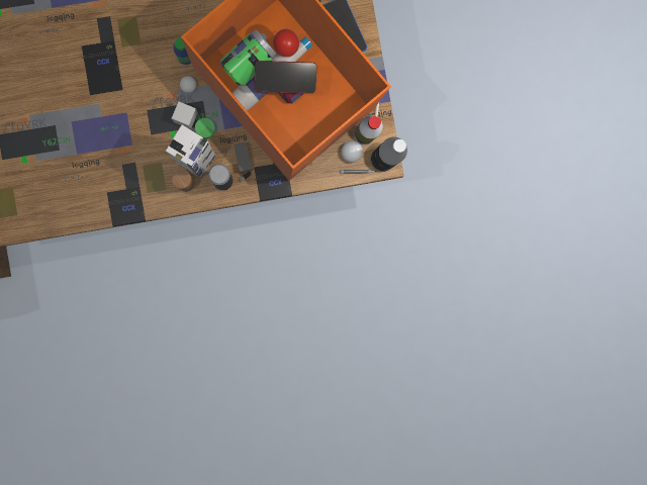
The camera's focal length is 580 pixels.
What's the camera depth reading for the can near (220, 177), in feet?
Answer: approx. 4.6 ft
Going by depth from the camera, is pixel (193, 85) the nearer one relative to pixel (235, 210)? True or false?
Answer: true
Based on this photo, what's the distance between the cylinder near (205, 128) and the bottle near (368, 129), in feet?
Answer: approx. 1.4 ft
